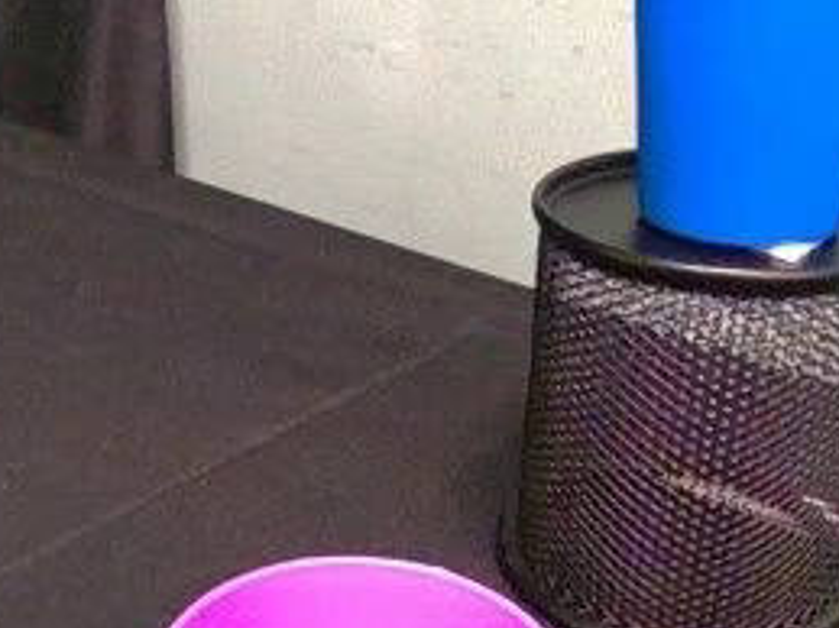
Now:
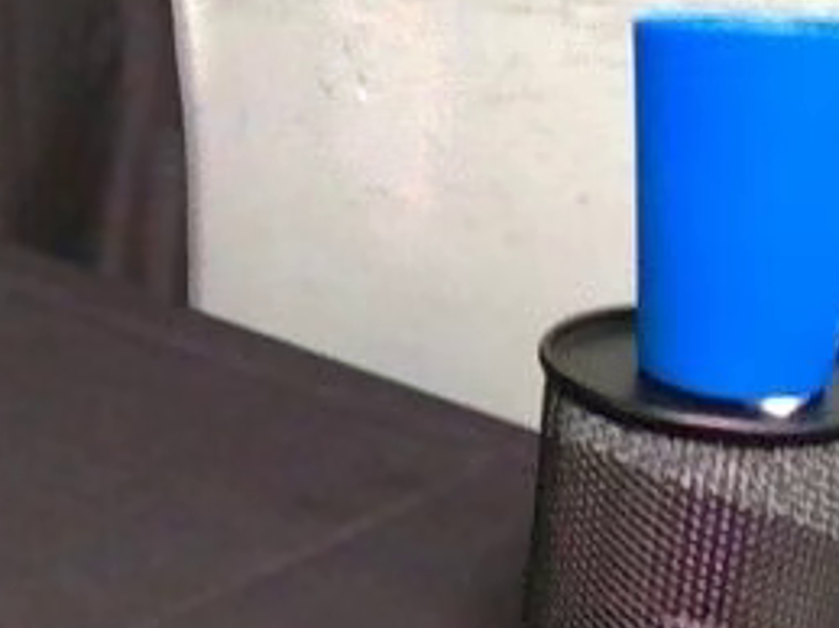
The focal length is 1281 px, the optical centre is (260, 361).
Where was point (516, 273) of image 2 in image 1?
[510, 128]
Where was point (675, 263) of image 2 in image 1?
[678, 101]
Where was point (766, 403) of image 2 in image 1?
[775, 249]
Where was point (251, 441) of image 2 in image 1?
[236, 309]
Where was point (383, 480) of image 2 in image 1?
[374, 345]
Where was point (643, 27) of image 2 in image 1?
out of view
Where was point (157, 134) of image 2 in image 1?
out of view
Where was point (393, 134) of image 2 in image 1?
out of view
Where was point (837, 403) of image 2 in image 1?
out of view
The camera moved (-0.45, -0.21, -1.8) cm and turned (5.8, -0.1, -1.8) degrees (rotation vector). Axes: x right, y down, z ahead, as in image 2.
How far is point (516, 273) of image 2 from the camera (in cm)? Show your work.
In image 1: (510, 128)
Lens distortion: small
Corrected for the turn = (510, 128) rotated by (-5.8, 0.1, 1.8) degrees = (514, 268)
Disparity in y = 268 − 273 = -5 px, too small to triangulate
Estimated depth ≈ 85.3 cm
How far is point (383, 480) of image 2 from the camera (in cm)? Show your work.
In image 1: (374, 345)
Lens distortion: small
Corrected for the turn = (374, 345) rotated by (-5.8, 0.1, 1.8) degrees = (375, 479)
Disparity in x = 375 − 383 = -8 px, too small to triangulate
Estimated depth ≈ 47.1 cm
